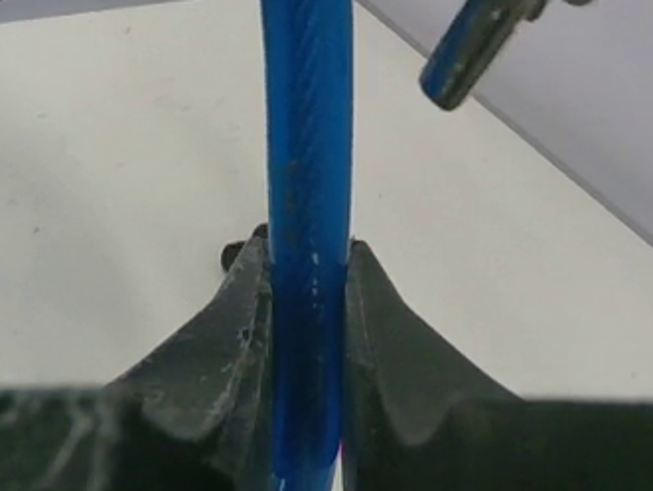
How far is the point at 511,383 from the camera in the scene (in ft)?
1.63

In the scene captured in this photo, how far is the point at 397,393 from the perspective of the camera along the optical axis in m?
0.08

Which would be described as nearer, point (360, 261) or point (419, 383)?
point (419, 383)

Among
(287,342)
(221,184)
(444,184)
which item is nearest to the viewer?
(287,342)

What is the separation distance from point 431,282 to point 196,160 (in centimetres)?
20.8

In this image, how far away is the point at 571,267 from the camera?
589 mm

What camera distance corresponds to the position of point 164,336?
48.0 centimetres

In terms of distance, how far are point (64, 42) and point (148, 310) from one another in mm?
341

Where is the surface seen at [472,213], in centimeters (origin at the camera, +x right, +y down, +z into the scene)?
(11.6, -2.6, 61.6)

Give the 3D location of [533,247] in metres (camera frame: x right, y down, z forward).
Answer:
(0.160, 0.001, 0.597)

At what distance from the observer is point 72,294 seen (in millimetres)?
491

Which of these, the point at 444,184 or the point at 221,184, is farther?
the point at 444,184

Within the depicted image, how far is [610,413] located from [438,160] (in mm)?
637

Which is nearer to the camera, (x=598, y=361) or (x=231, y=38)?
(x=598, y=361)

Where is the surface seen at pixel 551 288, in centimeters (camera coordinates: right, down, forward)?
(16.4, 3.1, 56.6)

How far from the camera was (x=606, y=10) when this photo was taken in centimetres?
63.6

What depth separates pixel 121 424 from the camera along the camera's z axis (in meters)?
0.04

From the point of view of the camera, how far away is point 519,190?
0.65 m

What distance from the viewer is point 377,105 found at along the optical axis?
0.71m

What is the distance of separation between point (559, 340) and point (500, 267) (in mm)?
72

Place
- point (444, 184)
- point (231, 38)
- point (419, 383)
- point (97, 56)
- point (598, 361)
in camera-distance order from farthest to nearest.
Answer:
1. point (231, 38)
2. point (97, 56)
3. point (444, 184)
4. point (598, 361)
5. point (419, 383)

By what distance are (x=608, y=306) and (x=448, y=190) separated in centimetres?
15.3

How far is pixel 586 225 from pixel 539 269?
0.08 metres
